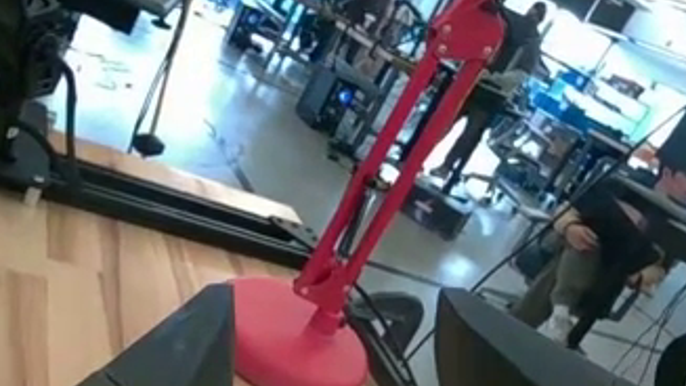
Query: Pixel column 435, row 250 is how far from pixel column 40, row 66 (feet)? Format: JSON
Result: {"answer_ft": 12.3}
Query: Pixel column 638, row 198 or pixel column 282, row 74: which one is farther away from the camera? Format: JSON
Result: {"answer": "pixel column 282, row 74"}
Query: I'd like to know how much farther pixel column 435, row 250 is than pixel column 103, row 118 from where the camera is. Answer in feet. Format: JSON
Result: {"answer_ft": 2.9}
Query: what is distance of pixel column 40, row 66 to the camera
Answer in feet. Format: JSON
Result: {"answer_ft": 1.8}
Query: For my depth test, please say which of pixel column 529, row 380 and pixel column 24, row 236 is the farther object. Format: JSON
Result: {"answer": "pixel column 24, row 236"}
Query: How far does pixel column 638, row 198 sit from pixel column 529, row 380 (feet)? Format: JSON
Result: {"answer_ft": 9.4}
